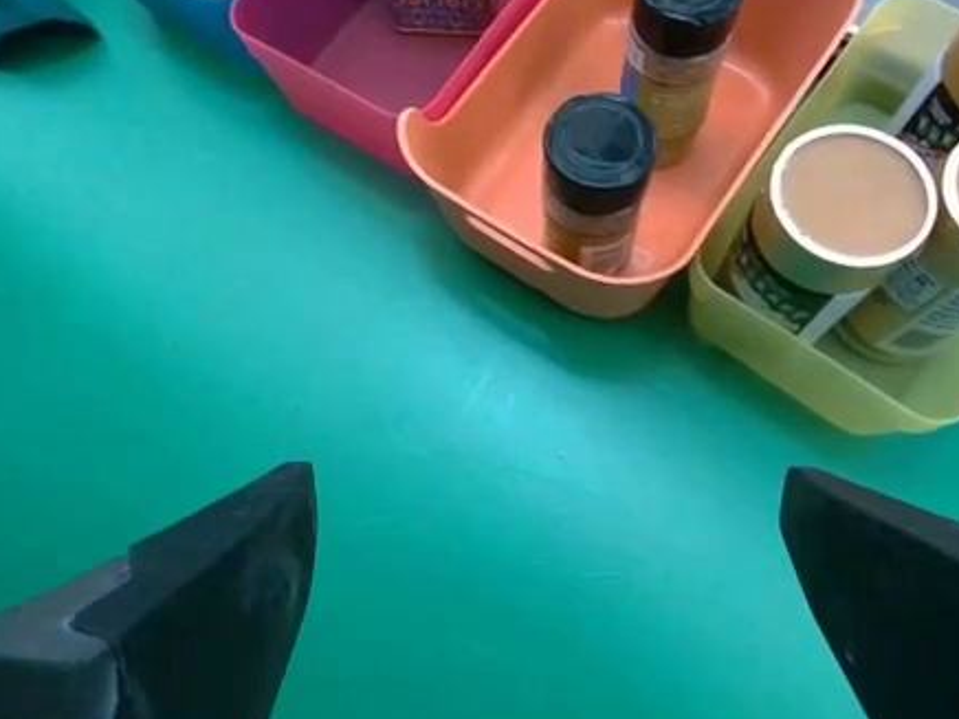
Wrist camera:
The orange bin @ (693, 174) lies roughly 311 millimetres from the fingertips.
